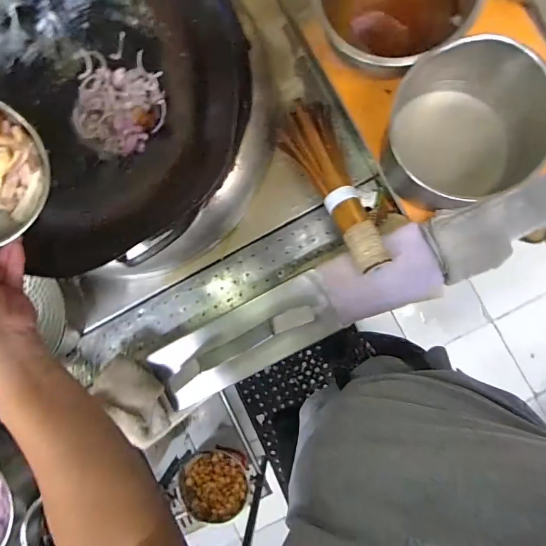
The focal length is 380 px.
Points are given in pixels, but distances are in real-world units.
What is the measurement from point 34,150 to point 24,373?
0.23m

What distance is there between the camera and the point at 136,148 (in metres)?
0.55

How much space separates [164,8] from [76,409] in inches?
20.09

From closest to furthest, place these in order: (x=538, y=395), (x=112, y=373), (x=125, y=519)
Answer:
1. (x=125, y=519)
2. (x=112, y=373)
3. (x=538, y=395)

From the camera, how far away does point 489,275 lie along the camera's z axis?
121.4 centimetres

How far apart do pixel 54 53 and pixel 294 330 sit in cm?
53.0

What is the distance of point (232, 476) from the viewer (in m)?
1.09

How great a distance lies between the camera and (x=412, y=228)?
53.7 cm

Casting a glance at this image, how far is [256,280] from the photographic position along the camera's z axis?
0.62m

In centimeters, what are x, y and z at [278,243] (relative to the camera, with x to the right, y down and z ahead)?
(1.0, -4.9, 62.4)

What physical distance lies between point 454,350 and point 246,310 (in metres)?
0.97

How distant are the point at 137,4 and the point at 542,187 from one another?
607 mm

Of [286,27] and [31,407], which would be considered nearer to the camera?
[31,407]

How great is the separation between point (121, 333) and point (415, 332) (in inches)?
38.79

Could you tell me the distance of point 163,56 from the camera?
535 millimetres

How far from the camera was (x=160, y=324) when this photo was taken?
62.8 cm

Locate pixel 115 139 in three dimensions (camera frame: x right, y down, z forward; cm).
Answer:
(-23.1, -19.6, 55.9)

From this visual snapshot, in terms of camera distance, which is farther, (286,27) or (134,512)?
(286,27)

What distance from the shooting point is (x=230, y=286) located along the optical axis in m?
0.63

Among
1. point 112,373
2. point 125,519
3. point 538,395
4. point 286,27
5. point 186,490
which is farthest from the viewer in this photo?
point 538,395

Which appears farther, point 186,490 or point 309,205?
point 186,490

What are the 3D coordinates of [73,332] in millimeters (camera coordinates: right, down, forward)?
(-334, 99, 633)

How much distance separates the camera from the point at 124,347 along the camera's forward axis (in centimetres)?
63.0
